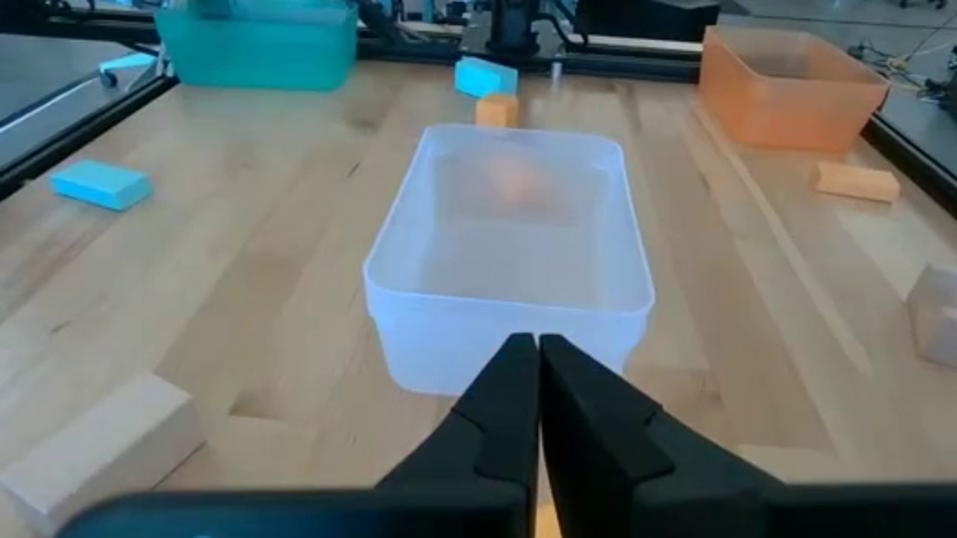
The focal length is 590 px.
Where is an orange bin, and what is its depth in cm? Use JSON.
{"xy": [792, 95], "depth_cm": 53.6}
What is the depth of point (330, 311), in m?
0.333
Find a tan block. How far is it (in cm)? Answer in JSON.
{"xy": [117, 449], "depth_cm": 22.5}
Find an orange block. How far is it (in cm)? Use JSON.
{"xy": [497, 109], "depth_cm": 55.9}
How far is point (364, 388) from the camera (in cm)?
29.0
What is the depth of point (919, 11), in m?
4.661
